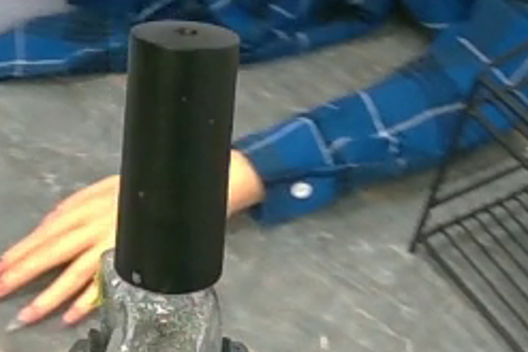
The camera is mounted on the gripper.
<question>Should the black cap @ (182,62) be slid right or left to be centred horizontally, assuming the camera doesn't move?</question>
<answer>right</answer>
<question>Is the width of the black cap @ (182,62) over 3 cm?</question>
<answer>No.</answer>
